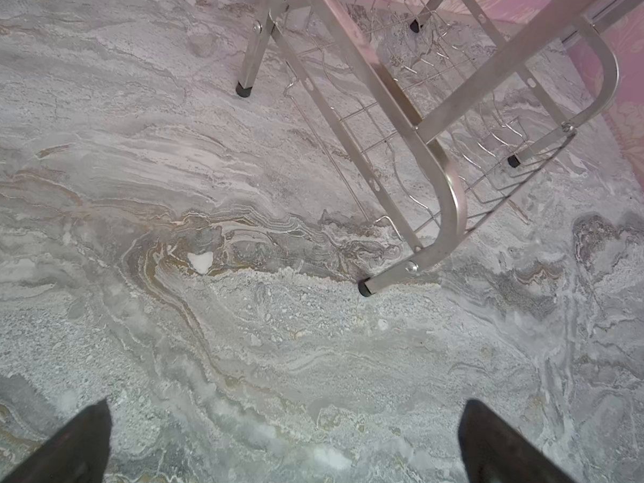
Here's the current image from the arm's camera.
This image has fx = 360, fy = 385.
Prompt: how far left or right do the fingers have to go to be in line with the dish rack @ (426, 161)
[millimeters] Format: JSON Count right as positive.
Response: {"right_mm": 91}

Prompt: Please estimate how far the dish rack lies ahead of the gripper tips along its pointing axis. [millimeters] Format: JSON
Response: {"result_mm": 155}

